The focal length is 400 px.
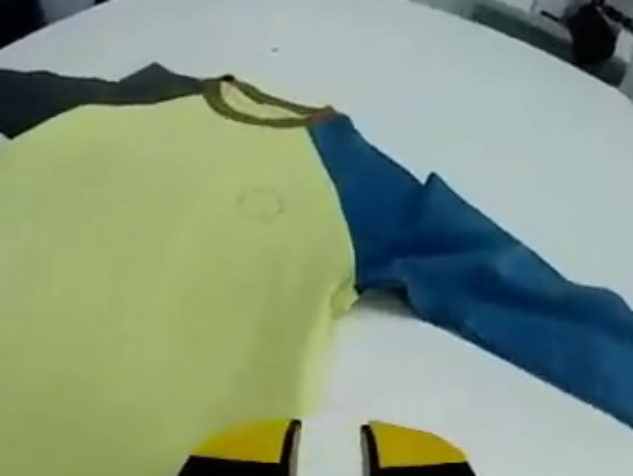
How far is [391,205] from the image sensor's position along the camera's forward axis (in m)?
0.29

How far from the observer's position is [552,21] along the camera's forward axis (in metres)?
1.51

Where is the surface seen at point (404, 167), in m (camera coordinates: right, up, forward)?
(0.077, 0.061, 0.341)

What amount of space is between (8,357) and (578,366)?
14.15 inches

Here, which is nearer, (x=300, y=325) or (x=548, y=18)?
(x=300, y=325)

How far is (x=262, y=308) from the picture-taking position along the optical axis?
22.2cm

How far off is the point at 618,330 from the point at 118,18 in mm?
812

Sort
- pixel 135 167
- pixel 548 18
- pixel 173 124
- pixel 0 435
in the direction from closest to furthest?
pixel 0 435 → pixel 135 167 → pixel 173 124 → pixel 548 18

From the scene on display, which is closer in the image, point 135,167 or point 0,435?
point 0,435

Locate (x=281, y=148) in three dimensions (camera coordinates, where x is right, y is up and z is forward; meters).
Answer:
(-0.029, 0.074, 0.325)

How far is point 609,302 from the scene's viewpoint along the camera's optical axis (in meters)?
0.25

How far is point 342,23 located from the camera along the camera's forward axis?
61.8cm

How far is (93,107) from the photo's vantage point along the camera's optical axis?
1.069ft

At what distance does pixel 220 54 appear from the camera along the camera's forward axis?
1.530 ft

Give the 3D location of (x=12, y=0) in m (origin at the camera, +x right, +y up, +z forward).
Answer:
(-1.882, 1.473, 1.605)

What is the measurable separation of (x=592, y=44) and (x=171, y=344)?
2139 mm

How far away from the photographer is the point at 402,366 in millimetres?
213

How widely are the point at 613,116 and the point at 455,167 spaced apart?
1.748 feet

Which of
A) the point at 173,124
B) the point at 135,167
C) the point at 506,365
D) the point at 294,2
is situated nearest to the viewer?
the point at 506,365

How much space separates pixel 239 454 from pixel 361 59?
1.707 ft

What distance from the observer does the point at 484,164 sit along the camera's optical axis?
0.37 metres

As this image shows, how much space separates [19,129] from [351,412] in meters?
0.40

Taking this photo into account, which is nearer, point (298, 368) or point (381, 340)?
point (298, 368)
